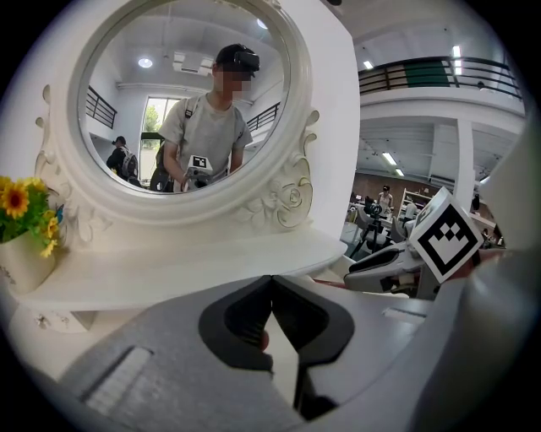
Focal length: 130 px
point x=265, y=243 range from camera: 271 millimeters.
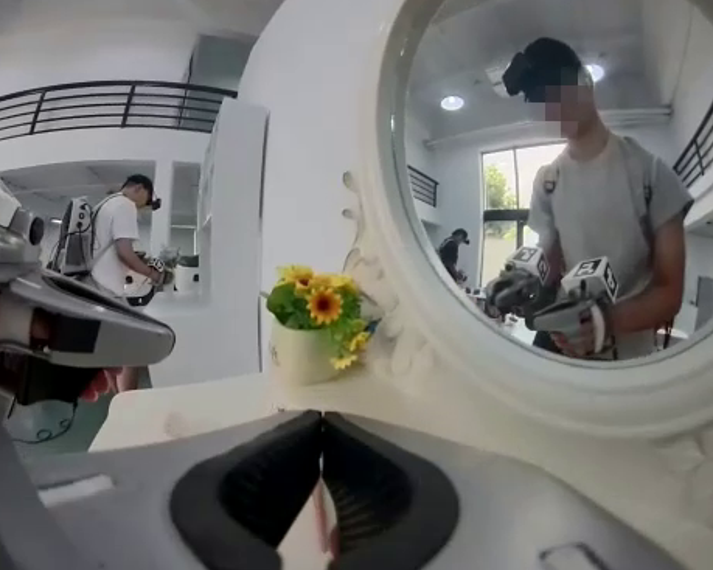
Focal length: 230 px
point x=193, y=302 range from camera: 1206 millimeters.
